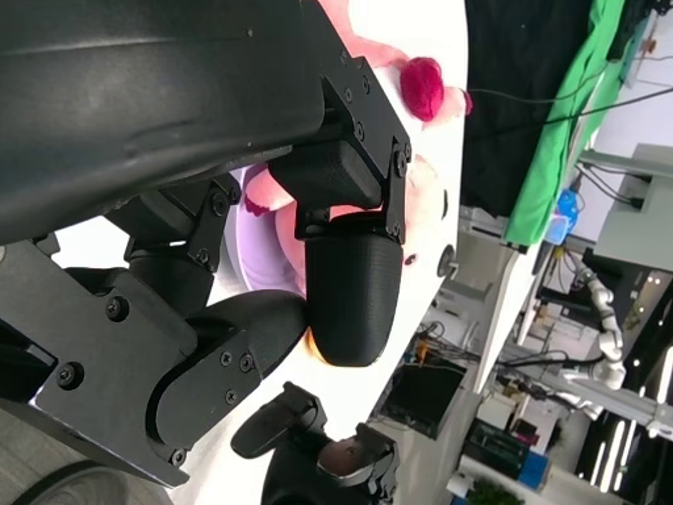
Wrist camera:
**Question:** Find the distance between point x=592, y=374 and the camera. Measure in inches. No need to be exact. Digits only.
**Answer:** 96

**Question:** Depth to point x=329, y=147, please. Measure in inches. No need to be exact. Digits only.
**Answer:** 5

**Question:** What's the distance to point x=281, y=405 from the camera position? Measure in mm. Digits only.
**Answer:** 354

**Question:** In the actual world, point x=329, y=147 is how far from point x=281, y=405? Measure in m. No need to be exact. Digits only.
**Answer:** 0.27

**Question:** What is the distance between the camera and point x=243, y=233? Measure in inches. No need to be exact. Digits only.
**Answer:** 13

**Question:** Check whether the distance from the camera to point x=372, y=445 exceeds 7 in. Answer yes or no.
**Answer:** yes

